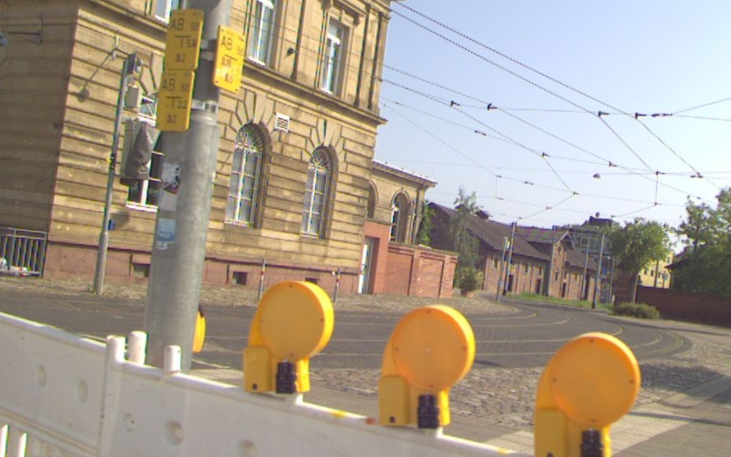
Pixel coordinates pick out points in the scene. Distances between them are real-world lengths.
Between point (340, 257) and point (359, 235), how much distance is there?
122 cm

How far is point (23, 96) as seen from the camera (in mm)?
19092

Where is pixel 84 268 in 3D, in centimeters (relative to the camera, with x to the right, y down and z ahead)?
(-620, 87, 1896)

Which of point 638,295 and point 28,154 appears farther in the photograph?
point 638,295

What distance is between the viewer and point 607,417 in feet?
30.1

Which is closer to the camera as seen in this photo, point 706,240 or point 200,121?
point 200,121

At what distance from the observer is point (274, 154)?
79.3 feet

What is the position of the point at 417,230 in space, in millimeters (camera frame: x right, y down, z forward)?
(2739, 112, 42454)

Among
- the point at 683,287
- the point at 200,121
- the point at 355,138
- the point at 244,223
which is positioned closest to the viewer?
the point at 200,121

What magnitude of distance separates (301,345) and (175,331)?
958 centimetres

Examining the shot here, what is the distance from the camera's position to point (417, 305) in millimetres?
28284

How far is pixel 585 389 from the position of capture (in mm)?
11567

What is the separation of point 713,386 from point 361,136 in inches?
606

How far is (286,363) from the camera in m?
10.1

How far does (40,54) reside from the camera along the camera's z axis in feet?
62.2

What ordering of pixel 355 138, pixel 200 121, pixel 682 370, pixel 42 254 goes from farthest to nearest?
pixel 355 138 > pixel 42 254 > pixel 682 370 > pixel 200 121

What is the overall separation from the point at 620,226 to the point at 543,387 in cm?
4467

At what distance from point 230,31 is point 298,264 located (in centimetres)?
2261

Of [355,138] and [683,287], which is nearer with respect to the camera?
[355,138]

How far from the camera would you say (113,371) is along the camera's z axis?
8.16 metres

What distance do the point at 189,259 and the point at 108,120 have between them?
17.3m

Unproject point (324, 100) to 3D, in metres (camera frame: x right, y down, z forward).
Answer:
(-1.23, -3.75, 25.74)

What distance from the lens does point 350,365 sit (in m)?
10.8
